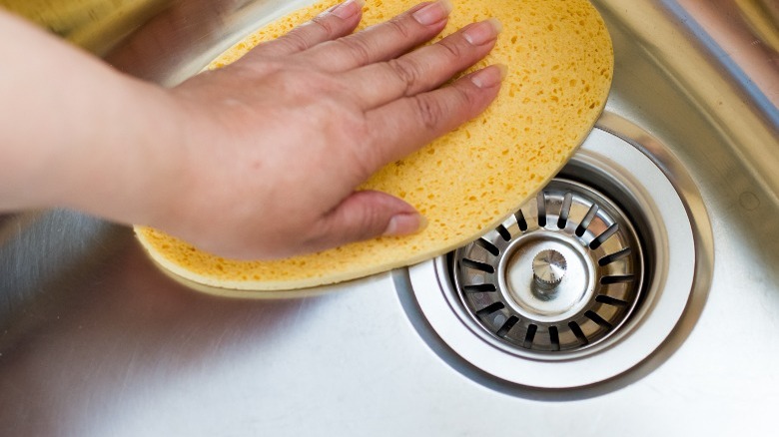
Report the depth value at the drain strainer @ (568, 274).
17.8 inches
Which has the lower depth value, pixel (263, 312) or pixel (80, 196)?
pixel (80, 196)
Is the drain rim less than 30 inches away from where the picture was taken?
yep
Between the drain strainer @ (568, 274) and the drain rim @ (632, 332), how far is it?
1.9 inches
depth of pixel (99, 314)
17.3 inches
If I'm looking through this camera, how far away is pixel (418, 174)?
17.1 inches
